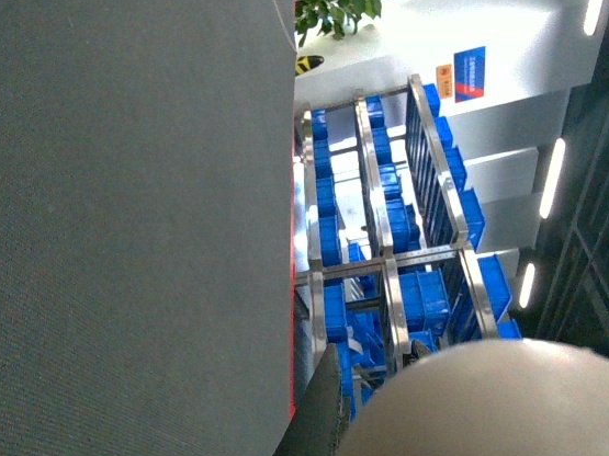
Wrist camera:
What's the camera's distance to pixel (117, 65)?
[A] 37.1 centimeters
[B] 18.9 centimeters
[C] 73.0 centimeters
A
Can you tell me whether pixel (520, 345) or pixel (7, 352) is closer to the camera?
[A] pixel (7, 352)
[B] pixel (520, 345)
B
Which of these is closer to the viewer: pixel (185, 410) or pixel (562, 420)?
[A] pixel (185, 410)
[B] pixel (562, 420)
B
